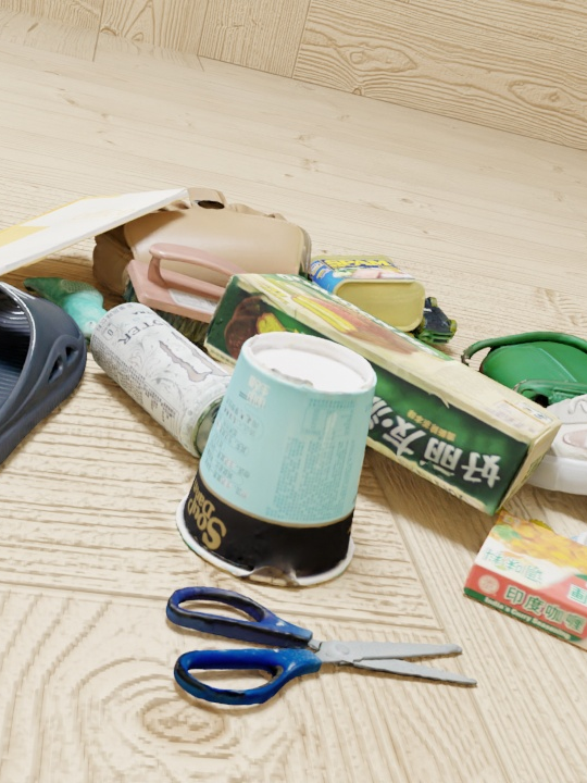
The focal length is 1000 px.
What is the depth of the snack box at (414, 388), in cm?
71.0
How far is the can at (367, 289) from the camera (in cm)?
97.0
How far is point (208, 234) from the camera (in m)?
0.870
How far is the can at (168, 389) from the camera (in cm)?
70.4
